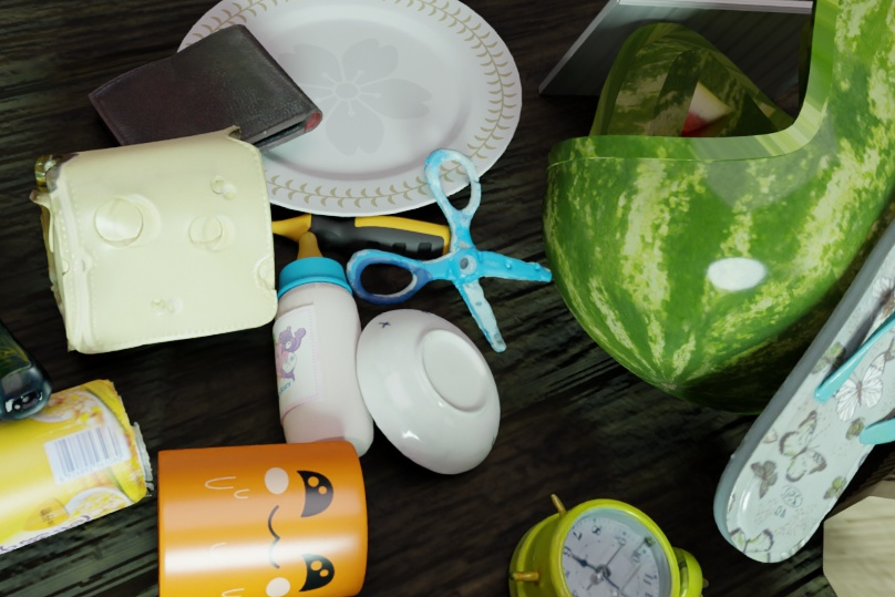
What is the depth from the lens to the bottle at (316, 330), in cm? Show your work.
Opposite edges: (305, 232), (330, 440)
Real size parallel to the image plane: about 12.2 cm
Apparent size = sqrt((330 - 305)^2 + (440 - 232)^2) = 209 px
Focal length: about 1020 px
Distance = focal length * real size / apparent size = 1020 * 12.2 / 209 = 59.5 cm
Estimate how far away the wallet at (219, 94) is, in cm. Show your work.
Opposite edges: (119, 144), (285, 70)
Real size parallel to the image plane: about 11.7 cm
Apparent size = sqrt((285 - 119)^2 + (144 - 70)^2) = 182 px
Distance = focal length * real size / apparent size = 1020 * 11.7 / 182 = 65.6 cm
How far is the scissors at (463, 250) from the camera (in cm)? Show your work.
Opposite edges: (469, 158), (362, 300)
Real size parallel to the image plane: about 11.2 cm
Apparent size = sqrt((469 - 362)^2 + (300 - 158)^2) = 178 px
Distance = focal length * real size / apparent size = 1020 * 11.2 / 178 = 64.2 cm
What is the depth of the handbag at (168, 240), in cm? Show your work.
Opposite edges: (47, 259), (271, 223)
Real size parallel to the image plane: about 12.6 cm
Apparent size = sqrt((271 - 47)^2 + (259 - 223)^2) = 227 px
Distance = focal length * real size / apparent size = 1020 * 12.6 / 227 = 56.6 cm
